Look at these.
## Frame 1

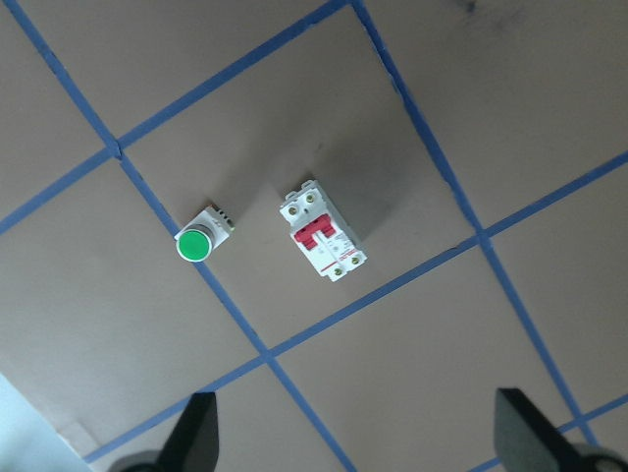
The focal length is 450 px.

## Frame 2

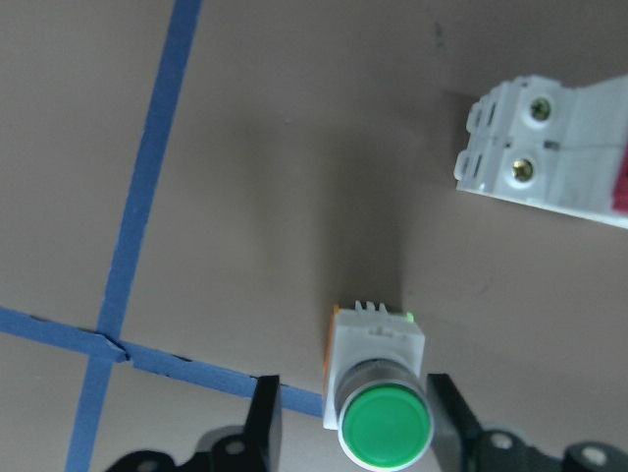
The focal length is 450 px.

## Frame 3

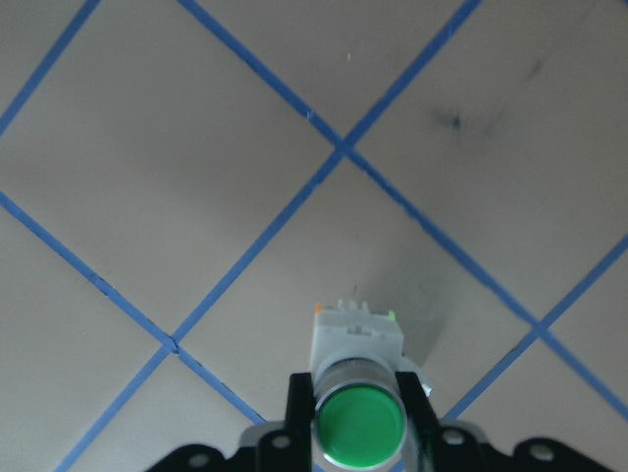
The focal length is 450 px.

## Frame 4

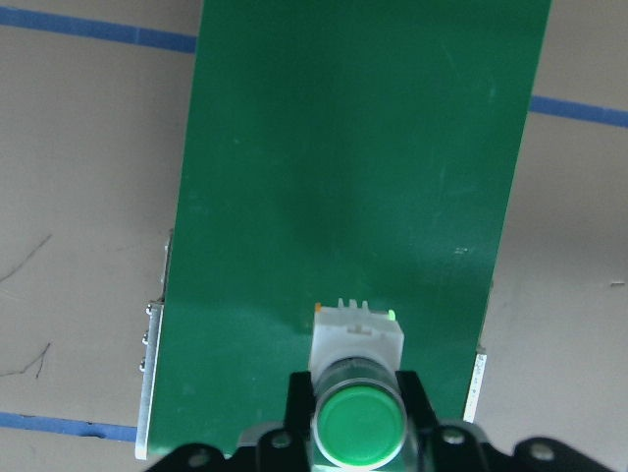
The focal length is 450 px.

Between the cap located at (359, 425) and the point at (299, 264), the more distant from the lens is the point at (299, 264).
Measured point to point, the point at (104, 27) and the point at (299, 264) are 17.8 centimetres apart.
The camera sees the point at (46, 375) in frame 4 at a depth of 28.1 centimetres.
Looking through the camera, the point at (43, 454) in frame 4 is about 28.8 centimetres away.
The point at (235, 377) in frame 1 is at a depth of 43.2 centimetres.
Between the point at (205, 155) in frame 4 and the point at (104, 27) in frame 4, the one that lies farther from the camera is the point at (104, 27) in frame 4.
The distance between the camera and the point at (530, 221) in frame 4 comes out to 28.5 centimetres.
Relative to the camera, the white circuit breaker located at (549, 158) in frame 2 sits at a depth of 13.1 centimetres.
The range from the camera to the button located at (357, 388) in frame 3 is 12.2 centimetres.
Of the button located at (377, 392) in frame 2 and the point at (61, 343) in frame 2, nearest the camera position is the button located at (377, 392) in frame 2.
